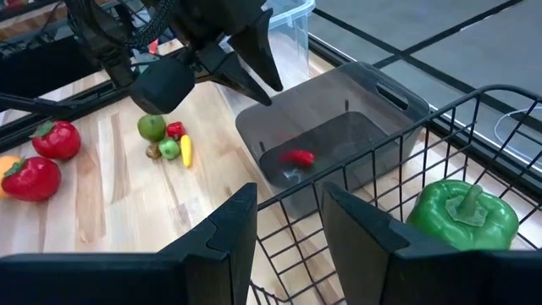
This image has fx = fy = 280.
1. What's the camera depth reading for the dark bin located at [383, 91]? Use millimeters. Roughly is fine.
359 millimetres.
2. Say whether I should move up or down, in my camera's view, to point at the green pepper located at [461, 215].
Down.
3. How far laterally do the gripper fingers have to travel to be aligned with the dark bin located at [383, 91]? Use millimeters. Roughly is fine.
Right by 137 millimetres.
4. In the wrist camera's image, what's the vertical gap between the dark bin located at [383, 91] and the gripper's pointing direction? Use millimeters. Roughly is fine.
Up by 2 millimetres.
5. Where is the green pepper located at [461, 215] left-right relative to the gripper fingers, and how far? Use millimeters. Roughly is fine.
Right by 143 millimetres.
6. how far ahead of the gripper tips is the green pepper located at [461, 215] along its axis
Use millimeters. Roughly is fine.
90 millimetres.
